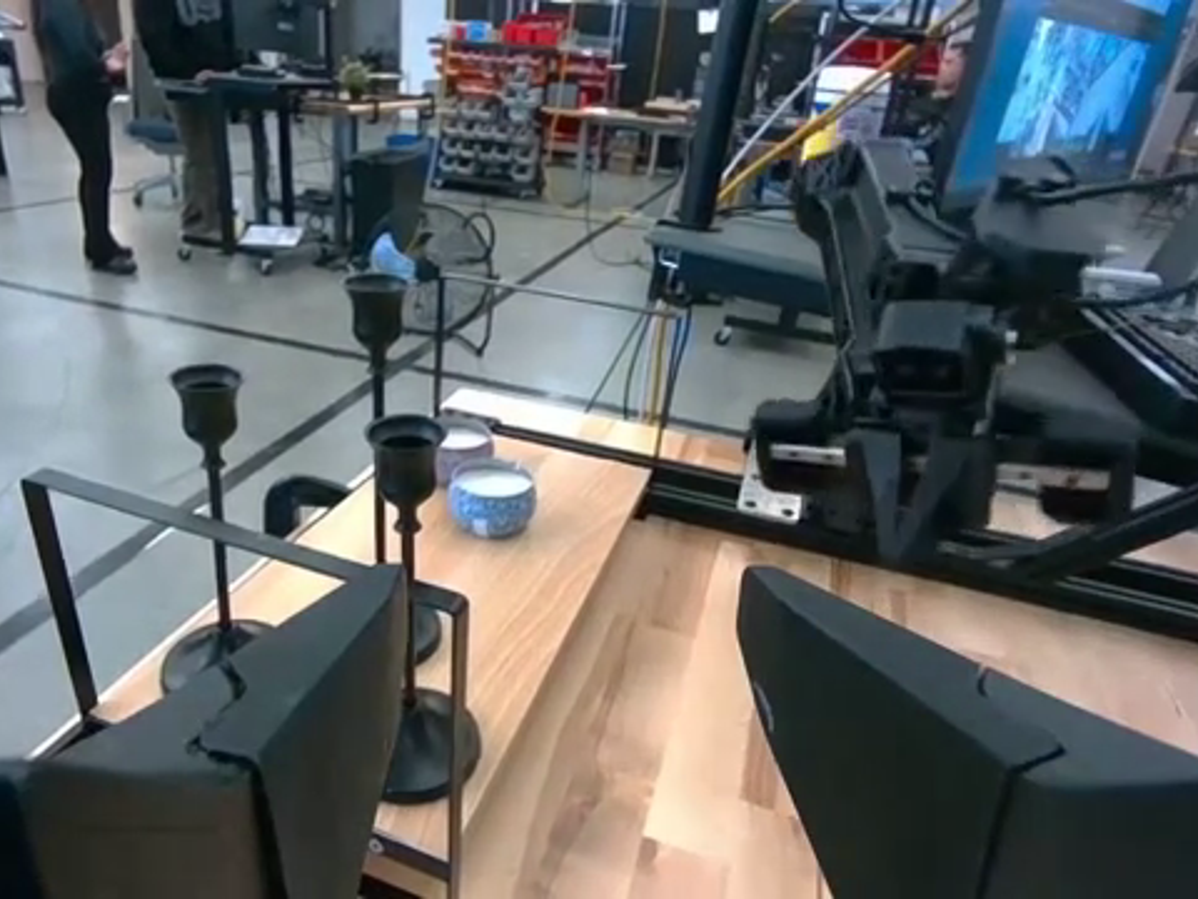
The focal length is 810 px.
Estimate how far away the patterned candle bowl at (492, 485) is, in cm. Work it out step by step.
Actual size ≈ 8.3 cm
Edge pixels: (450, 499), (535, 499)
Size in pixels = 535 − 450 = 85 px
Depth = focal length × actual size / size in pixels = 810 × 8.3 / 85 = 79.1 cm
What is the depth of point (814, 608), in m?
0.09
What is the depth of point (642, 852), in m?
0.52
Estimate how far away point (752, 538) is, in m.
0.91
